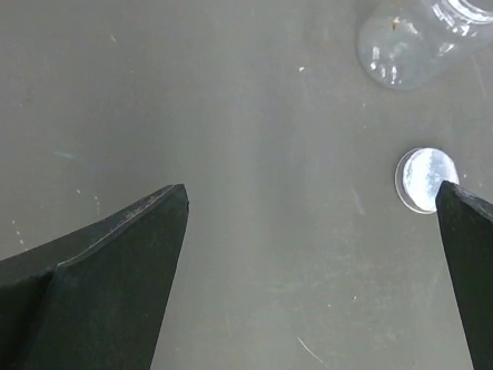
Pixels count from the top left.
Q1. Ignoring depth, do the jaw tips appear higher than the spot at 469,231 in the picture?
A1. yes

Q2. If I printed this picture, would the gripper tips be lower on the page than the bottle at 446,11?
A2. yes

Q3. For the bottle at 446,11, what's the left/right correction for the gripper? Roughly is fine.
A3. 0.08 m right

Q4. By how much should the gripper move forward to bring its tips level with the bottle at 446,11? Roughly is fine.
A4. roughly 0.15 m

